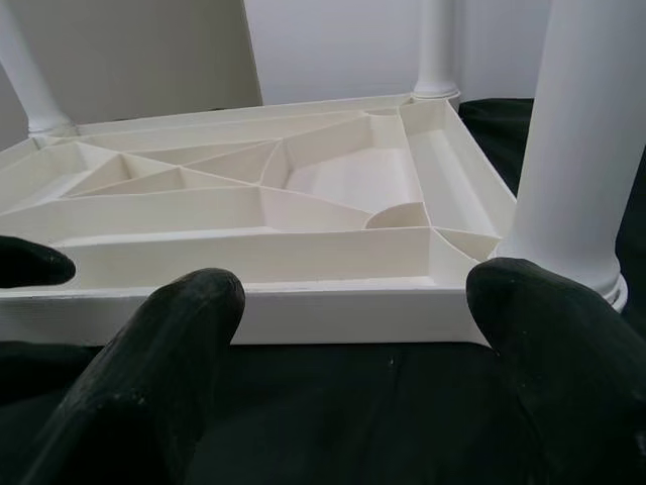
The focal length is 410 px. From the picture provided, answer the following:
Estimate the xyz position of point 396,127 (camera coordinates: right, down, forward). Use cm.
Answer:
(6.6, -9.8, 36.9)

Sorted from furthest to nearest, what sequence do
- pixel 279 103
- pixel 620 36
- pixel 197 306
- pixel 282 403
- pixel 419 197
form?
pixel 279 103, pixel 419 197, pixel 282 403, pixel 620 36, pixel 197 306

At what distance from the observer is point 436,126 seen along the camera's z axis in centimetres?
39.8

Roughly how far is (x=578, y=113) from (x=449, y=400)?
0.362 feet

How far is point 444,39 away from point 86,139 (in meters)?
0.381

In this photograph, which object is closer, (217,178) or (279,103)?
(217,178)

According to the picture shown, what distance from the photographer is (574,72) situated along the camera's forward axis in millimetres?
128

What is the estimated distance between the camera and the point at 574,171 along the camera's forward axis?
0.456 ft

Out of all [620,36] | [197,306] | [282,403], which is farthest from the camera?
[282,403]

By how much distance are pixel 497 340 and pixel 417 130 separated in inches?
13.26

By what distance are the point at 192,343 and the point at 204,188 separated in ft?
0.734

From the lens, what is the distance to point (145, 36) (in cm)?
81.1

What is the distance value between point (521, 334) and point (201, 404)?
0.200ft

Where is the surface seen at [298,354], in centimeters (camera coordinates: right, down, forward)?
(-1.1, 5.4, 18.9)

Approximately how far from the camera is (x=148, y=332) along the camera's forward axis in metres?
0.065

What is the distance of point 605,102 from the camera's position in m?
0.127

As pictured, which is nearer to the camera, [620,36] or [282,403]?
[620,36]

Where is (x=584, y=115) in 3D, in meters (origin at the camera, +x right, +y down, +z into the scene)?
(0.084, -0.039, 0.131)

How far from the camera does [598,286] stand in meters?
0.158

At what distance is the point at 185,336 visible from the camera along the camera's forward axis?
0.068 meters

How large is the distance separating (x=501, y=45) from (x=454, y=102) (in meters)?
0.111

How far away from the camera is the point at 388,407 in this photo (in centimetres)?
15.8

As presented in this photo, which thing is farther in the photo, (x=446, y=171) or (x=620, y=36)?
(x=446, y=171)
